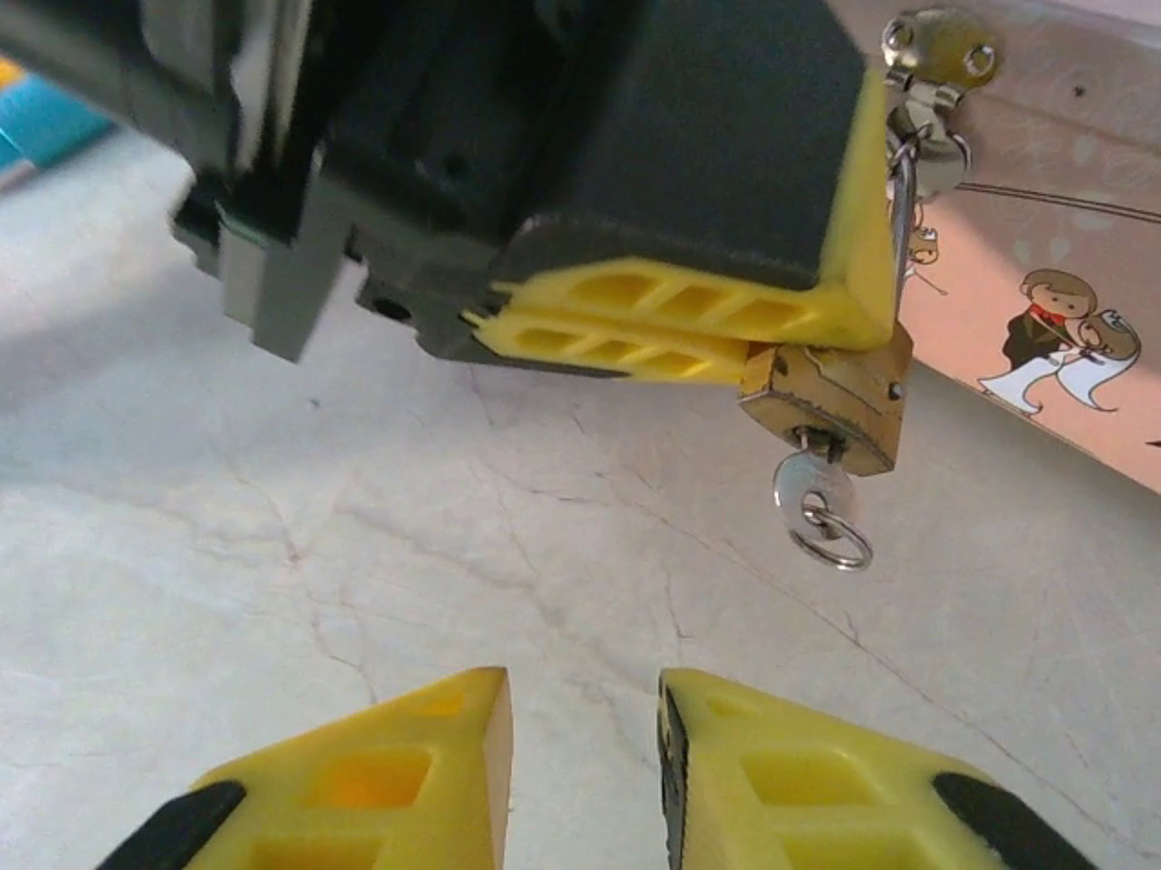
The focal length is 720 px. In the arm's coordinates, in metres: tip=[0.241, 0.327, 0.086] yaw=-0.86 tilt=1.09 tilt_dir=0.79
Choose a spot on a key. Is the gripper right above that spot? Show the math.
Key: at (800, 484)
Where the gripper would land: (634, 798)
Gap right in the image ≈ 0.034 m
Gap up in the image ≈ 0.034 m
Image right, in the arm's axes = (cos(yaw), sin(yaw)) = (cos(-0.86), sin(-0.86)) = (0.652, -0.758)
Image up, in the arm's axes = (-sin(yaw), cos(yaw)) = (0.758, 0.652)
Move = gap right × image right + gap up × image up = 0.034 × (0.652, -0.758) + 0.034 × (0.758, 0.652) = (0.048, -0.004) m
Target = tip + move = (0.241, 0.327) + (0.048, -0.004) = (0.289, 0.323) m
Distance to move = √(0.048² + (-0.004)²) = 0.048 m
Lined up (within 0.02 m)? 0.048 ≥ 0.02, so no
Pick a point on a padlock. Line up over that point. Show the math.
Padlock: at (837, 406)
Where the gripper would land: (634, 798)
Gap right in the image ≈ 0.040 m
Gap up in the image ≈ 0.042 m
Image right, in the arm's axes = (cos(yaw), sin(yaw)) = (cos(-0.86), sin(-0.86)) = (0.652, -0.758)
Image up, in the arm's axes = (-sin(yaw), cos(yaw)) = (0.758, 0.652)
Move = gap right × image right + gap up × image up = 0.040 × (0.652, -0.758) + 0.042 × (0.758, 0.652) = (0.058, -0.003) m
Target = tip + move = (0.241, 0.327) + (0.058, -0.003) = (0.299, 0.324) m
Distance to move = √(0.058² + (-0.003)²) = 0.058 m
Already lined up (within 0.02 m)? 0.058 ≥ 0.02, so no
